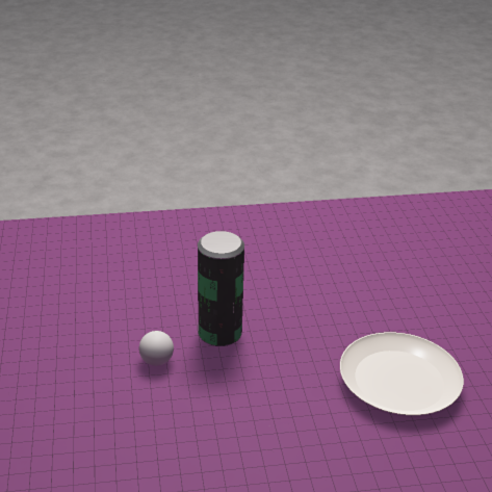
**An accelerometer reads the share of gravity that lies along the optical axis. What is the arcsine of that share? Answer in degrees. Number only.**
33

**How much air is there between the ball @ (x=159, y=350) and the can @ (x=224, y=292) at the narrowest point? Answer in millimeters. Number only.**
42

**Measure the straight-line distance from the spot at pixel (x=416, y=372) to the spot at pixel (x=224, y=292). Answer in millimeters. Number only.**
237

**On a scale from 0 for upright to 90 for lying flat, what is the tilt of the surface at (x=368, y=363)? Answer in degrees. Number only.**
89

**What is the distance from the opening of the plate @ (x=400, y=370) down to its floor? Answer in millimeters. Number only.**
13

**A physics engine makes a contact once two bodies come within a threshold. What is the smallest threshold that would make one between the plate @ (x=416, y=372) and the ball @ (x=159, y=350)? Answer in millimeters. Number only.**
190

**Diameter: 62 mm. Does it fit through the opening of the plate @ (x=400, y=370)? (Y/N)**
Y.

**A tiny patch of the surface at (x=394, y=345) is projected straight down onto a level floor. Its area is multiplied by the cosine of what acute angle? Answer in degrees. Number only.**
29

